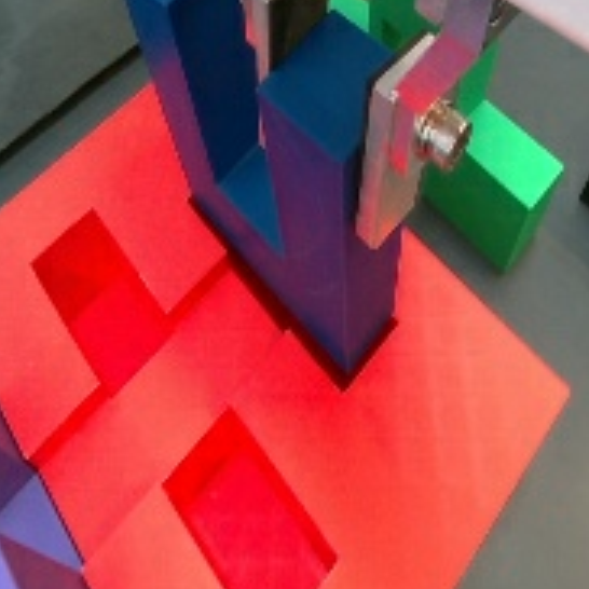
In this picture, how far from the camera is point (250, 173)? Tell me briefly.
Estimated at 207 millimeters.
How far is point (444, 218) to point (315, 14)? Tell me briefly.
The distance is about 181 millimeters.
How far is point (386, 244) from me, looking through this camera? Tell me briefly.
The camera is 168 millimeters from point (386, 244).
